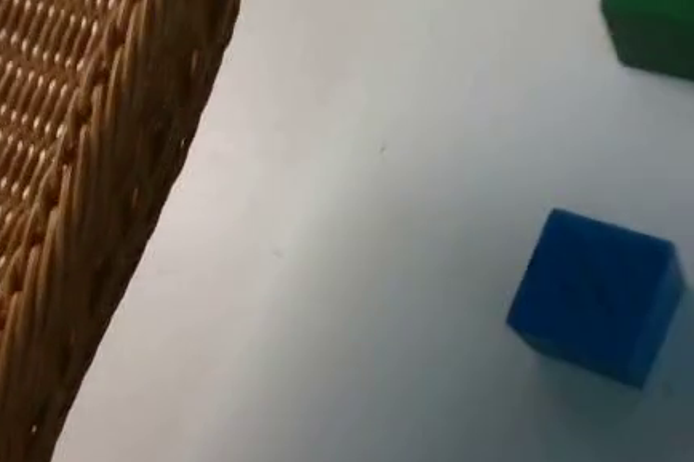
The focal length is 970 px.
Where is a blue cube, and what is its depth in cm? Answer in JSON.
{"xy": [598, 296], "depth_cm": 36.1}
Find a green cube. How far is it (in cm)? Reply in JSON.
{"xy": [680, 5], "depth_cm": 38.5}
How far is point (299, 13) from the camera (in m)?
0.51
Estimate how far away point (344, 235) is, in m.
0.47
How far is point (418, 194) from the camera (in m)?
0.46
